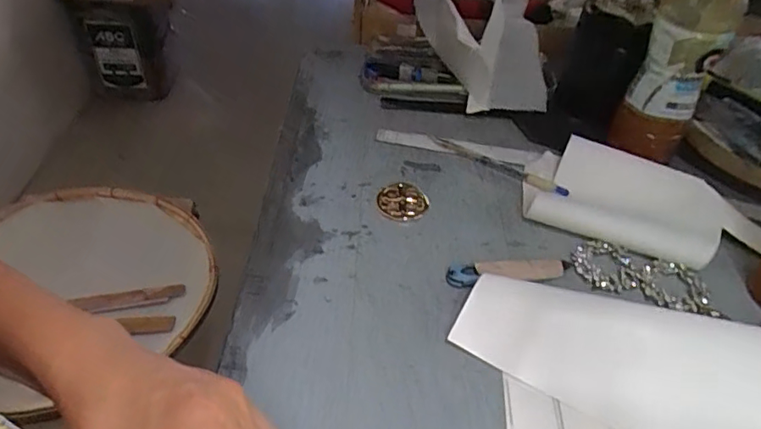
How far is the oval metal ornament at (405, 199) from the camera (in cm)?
49.3
